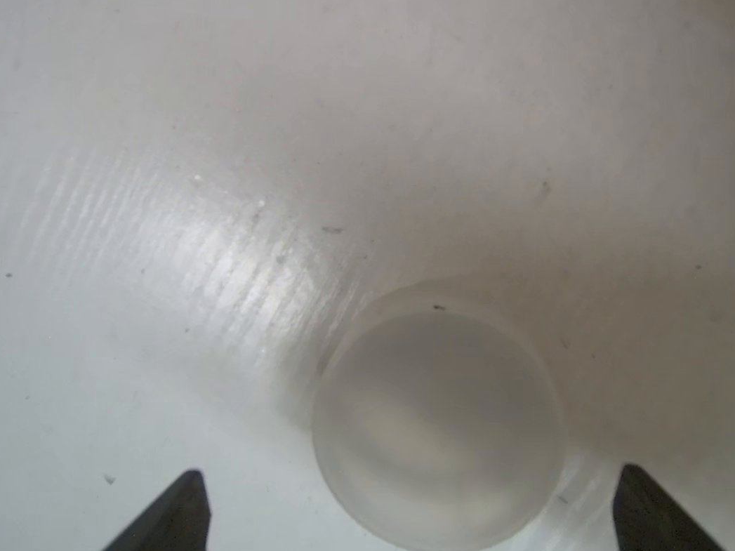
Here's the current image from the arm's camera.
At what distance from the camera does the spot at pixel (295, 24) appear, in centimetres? It's about 9.6 centimetres away.
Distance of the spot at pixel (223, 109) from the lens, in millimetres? Around 104 millimetres.
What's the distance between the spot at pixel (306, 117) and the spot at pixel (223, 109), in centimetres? Close to 1.9 centimetres.
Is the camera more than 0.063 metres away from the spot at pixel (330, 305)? yep
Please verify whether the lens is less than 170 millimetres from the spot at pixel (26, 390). yep
